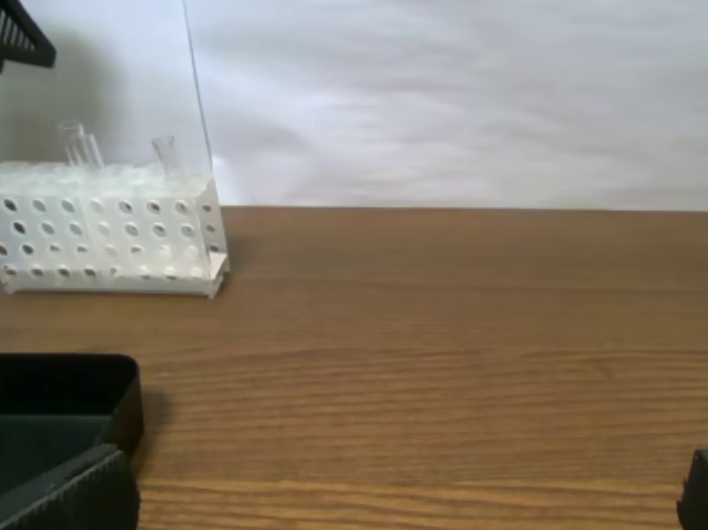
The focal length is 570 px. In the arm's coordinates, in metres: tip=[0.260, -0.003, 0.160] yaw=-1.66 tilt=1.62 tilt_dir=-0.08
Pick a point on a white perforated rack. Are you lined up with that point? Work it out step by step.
White perforated rack: pixel (107, 227)
Going straight down, the gripper lands: below the image
Offset right in the image ≈ -0.258 m
Offset up in the image ≈ 0.322 m
Image right, in the arm's axes = (cos(yaw), sin(yaw)) = (cos(-1.66), sin(-1.66)) = (-0.089, -0.996)
Image up, in the arm's axes = (-sin(yaw), cos(yaw)) = (0.996, -0.089)
Move = offset right × image right + offset up × image up = -0.258 × (-0.089, -0.996) + 0.322 × (0.996, -0.089) = (0.344, 0.228) m
Goal = tip + move = (0.260, -0.003) + (0.344, 0.228) = (0.604, 0.225) m
Length of the move = √(0.344² + 0.228²) = 0.413 m
Lined up (within 0.02 m)? 0.413 ≥ 0.02, so no
